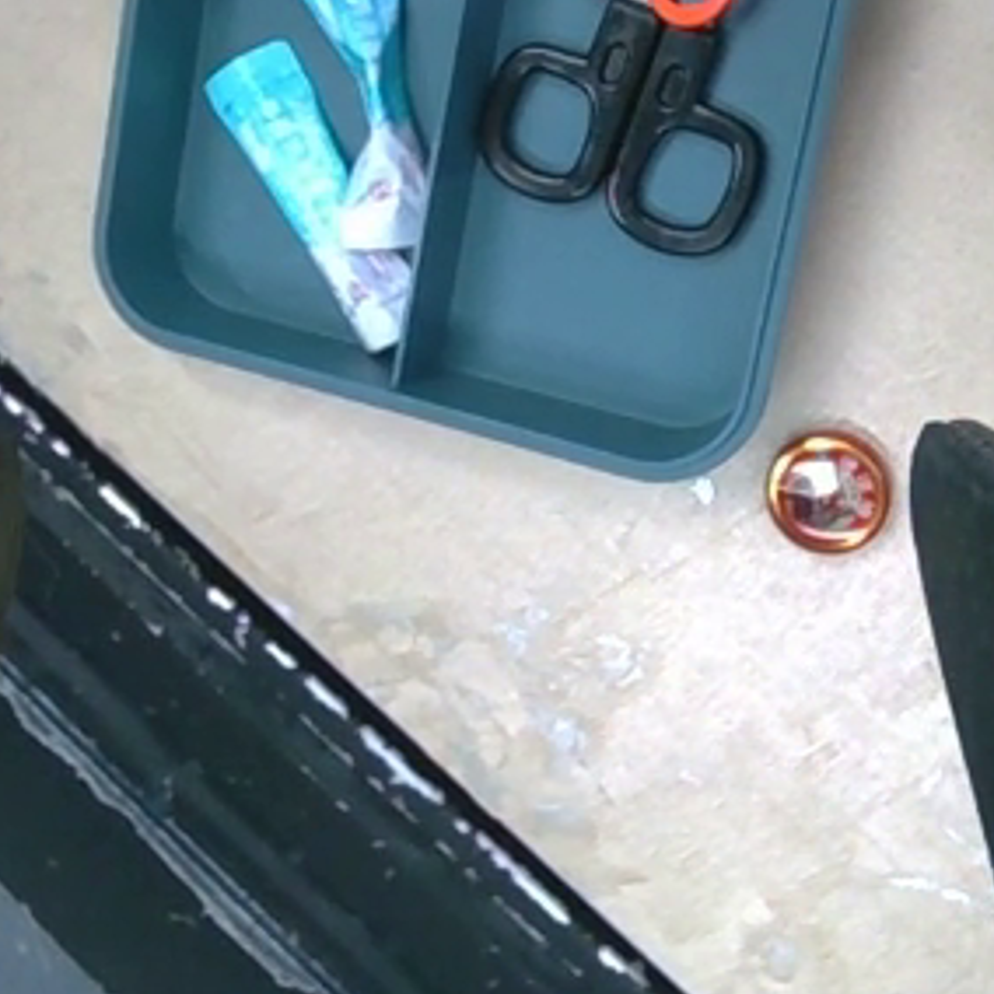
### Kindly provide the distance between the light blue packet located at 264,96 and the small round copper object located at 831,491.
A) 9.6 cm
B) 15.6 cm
B

